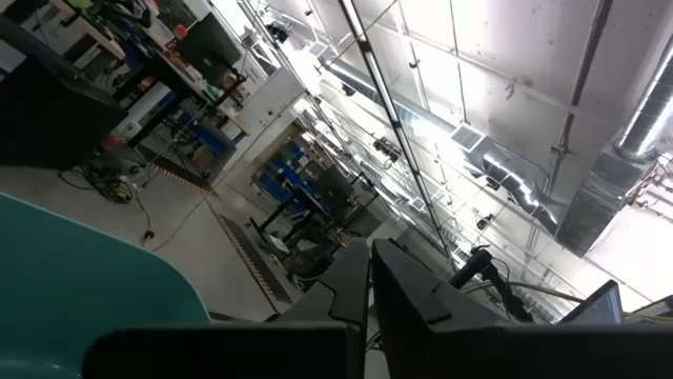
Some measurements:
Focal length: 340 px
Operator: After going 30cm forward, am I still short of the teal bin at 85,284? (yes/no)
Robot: No.
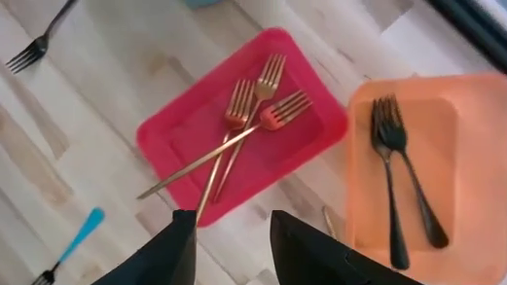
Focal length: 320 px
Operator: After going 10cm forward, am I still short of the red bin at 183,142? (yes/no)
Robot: Yes.
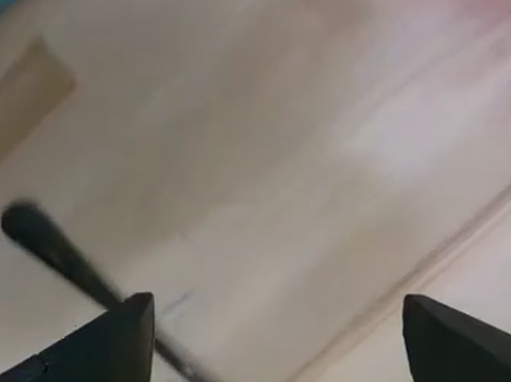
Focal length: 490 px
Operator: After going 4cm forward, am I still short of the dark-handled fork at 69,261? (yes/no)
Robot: Yes.
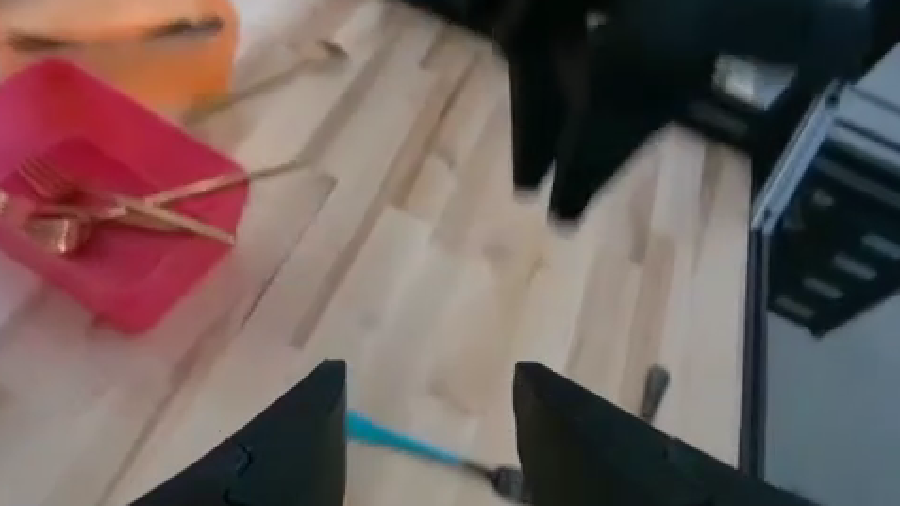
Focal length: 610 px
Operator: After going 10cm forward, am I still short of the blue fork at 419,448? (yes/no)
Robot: Yes.
